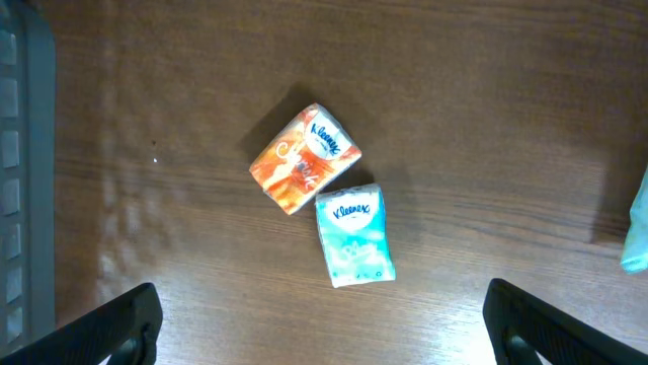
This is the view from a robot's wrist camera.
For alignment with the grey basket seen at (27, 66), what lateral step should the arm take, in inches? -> left: 9.2
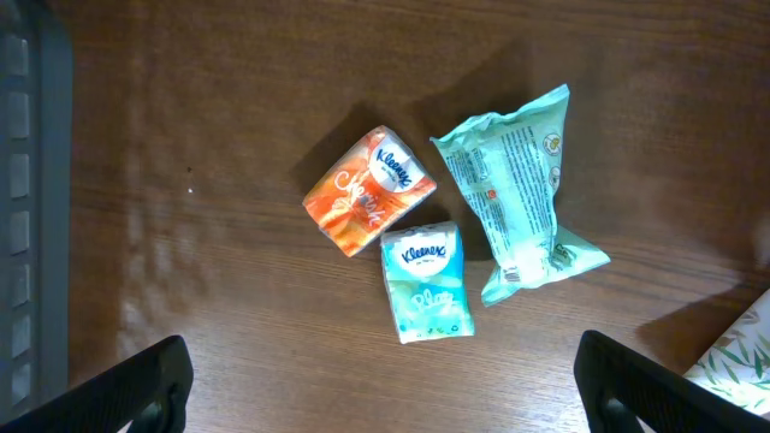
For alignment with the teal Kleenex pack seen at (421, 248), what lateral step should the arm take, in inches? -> right: 0.9
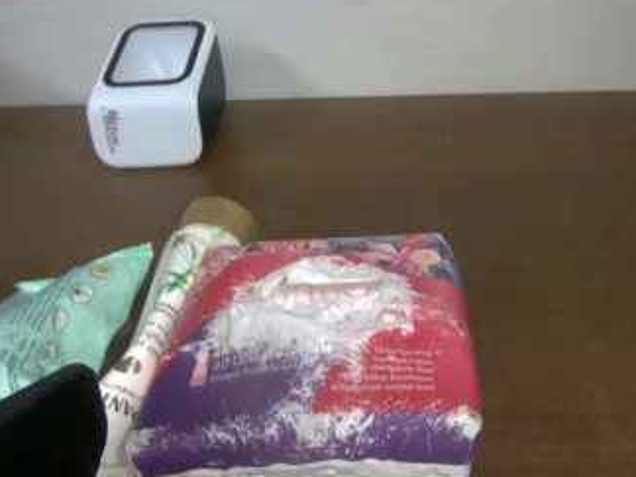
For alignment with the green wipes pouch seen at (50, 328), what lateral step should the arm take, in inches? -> left: 6.7
